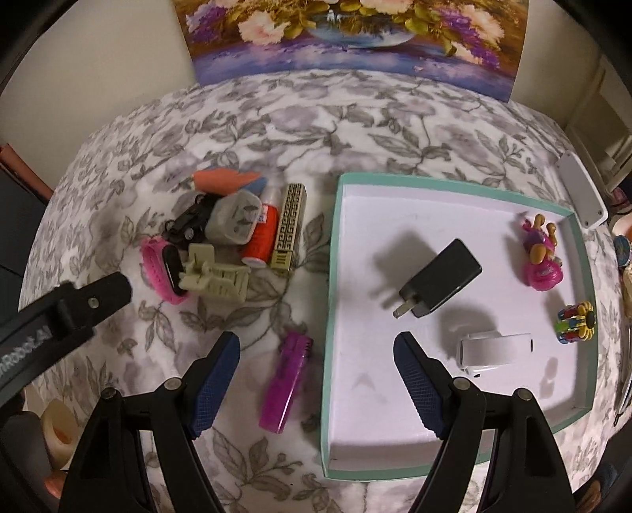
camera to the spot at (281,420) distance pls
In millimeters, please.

That's 153 millimeters.

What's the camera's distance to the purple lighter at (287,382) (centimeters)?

Somewhere near 16.2 centimeters.

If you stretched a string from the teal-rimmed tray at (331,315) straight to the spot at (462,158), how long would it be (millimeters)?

Estimated: 233 millimeters.

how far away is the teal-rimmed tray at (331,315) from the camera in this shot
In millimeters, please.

157 millimeters from the camera.

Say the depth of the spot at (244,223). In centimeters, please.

It's roughly 18.3 centimeters from the lens.

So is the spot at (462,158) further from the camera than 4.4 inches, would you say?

Yep.

